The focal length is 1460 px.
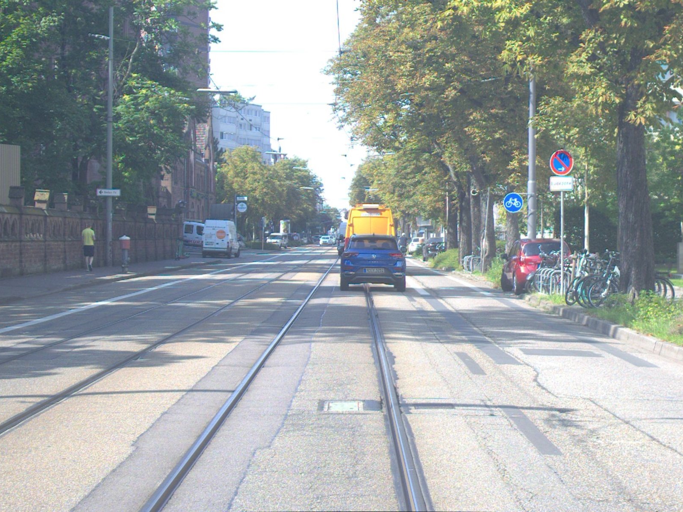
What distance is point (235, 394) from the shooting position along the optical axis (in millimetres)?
14196

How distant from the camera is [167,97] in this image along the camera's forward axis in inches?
2635

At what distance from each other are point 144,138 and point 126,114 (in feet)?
12.2

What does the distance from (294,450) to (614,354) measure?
416 inches

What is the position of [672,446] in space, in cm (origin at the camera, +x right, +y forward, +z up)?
(255, 1122, -145)

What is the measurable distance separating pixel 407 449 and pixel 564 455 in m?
1.17

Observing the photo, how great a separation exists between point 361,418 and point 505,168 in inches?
1577

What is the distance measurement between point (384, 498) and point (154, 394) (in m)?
5.77

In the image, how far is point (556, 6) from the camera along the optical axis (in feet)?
89.7

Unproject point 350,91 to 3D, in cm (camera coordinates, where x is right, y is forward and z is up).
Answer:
(41, 6510, 730)

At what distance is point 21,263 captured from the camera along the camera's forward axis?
45.3 meters

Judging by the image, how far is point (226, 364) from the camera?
17253mm

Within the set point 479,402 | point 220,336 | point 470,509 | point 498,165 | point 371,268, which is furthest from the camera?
point 498,165

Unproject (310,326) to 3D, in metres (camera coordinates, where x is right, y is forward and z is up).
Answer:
(-0.52, 24.82, -1.19)

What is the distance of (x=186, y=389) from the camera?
14.5 meters

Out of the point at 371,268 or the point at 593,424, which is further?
the point at 371,268

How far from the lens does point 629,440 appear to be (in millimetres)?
11514

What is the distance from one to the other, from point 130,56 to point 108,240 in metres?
18.0

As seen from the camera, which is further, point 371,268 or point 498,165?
point 498,165

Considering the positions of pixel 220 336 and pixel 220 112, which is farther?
pixel 220 112

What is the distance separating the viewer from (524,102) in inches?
1820

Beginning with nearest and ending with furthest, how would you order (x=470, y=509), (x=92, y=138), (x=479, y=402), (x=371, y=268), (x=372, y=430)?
1. (x=470, y=509)
2. (x=372, y=430)
3. (x=479, y=402)
4. (x=371, y=268)
5. (x=92, y=138)

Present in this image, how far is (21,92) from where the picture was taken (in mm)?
56157
